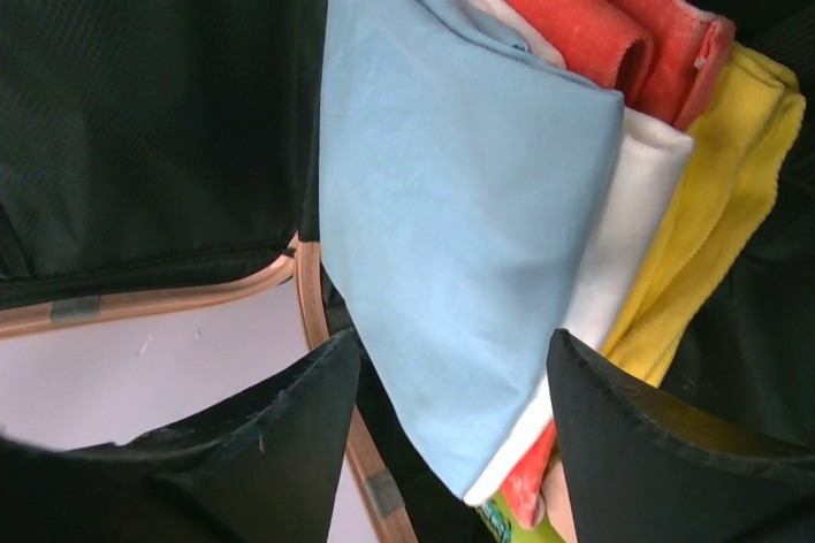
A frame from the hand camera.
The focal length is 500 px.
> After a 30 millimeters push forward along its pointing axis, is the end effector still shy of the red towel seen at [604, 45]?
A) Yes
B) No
A)
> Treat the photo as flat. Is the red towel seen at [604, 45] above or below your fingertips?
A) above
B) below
A)
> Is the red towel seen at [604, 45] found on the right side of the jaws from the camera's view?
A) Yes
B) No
A)
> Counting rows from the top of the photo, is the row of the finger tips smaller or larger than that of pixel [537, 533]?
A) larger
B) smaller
B)
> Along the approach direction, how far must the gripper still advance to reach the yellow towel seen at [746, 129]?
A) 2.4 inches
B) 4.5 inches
A)
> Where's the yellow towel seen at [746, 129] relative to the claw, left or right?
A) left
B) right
B)
